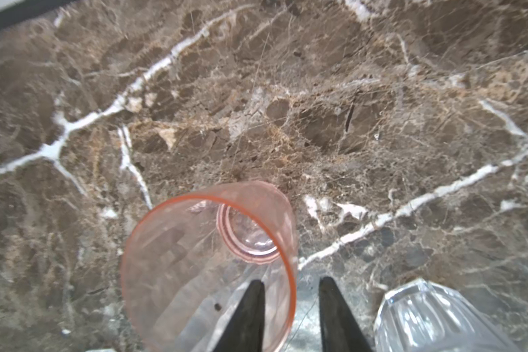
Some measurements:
the pink tumbler left-right relation to gripper ... left
depth at the pink tumbler ... 17 cm
